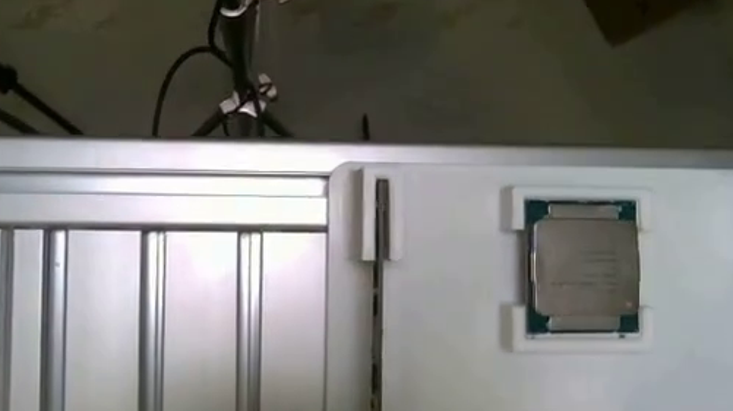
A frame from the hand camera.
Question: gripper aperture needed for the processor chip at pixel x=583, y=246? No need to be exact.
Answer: 4 cm

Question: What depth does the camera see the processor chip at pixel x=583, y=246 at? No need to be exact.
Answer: 22 cm

